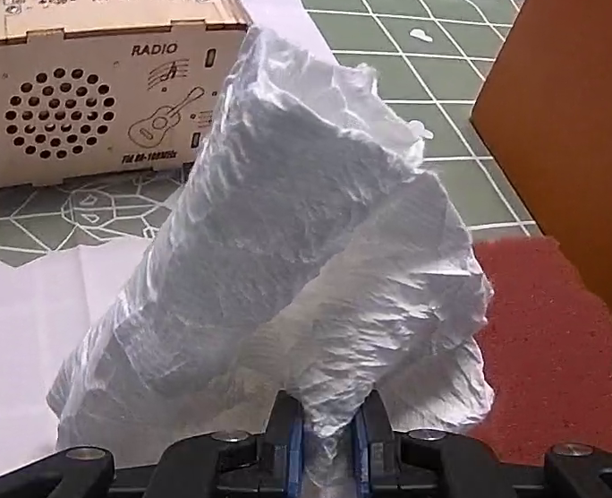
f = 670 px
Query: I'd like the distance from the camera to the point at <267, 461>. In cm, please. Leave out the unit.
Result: 10.5
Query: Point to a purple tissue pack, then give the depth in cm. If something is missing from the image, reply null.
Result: null
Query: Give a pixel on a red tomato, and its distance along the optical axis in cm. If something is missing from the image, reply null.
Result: null
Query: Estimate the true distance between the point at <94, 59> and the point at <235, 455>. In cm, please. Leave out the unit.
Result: 16.6
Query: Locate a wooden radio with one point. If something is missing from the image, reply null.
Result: <89, 80>
